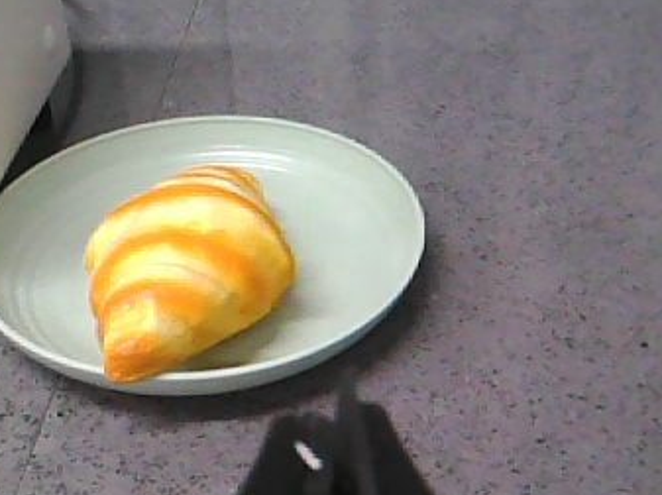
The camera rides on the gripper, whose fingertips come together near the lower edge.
lateral correction for the plate located at x=350, y=215: Right.
tool tip to the bread located at x=189, y=262 along axis: 23 centimeters.
the bread located at x=189, y=262 side-to-side offset from the jaws: Left by 5 centimeters.
